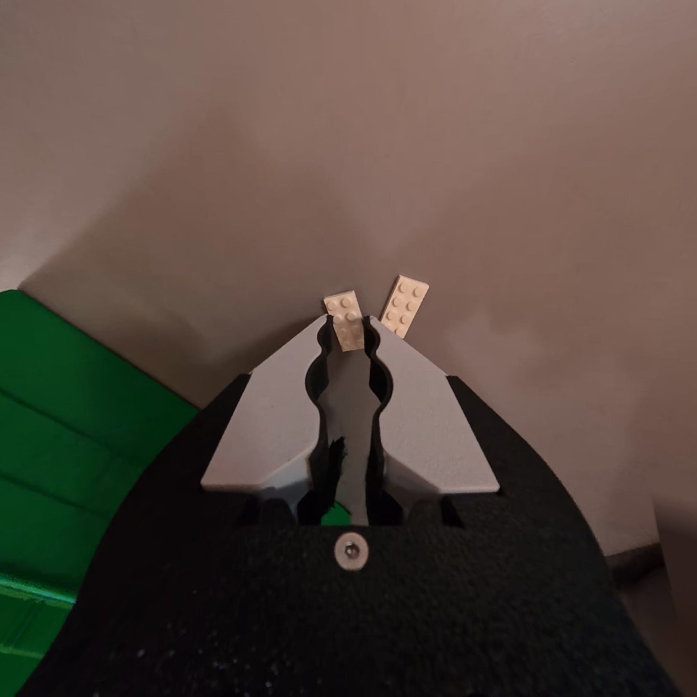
> how far away is the spot at pixel (421, 176) from the camera in this shot
Its depth is about 4.9in.
> The spot at pixel (122, 160) closer than 3in to the lens?
no
> camera to the spot at pixel (383, 74) distance pls
It's roughly 4.2in from the lens.
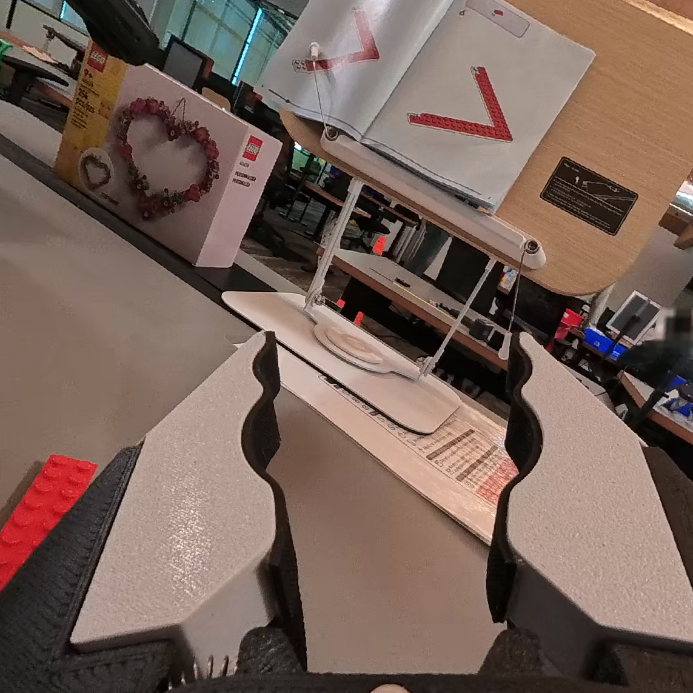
> how far away is the spot at pixel (393, 564) from the camera in this shot
Its depth is about 9.1in.
> The spot at pixel (309, 30) closer than 30in to the lens?
yes
> camera to the spot at pixel (227, 405) distance pls
It's roughly 4.1in from the lens.
